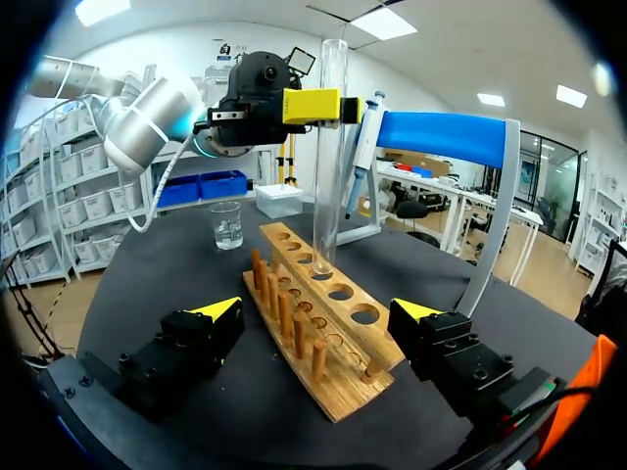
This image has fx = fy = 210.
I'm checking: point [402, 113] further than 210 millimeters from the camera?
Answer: Yes.
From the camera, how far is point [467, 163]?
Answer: About 4453 millimeters from the camera.
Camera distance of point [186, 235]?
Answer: The camera is 432 millimeters from point [186, 235].
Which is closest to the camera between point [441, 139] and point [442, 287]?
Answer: Closer: point [441, 139]
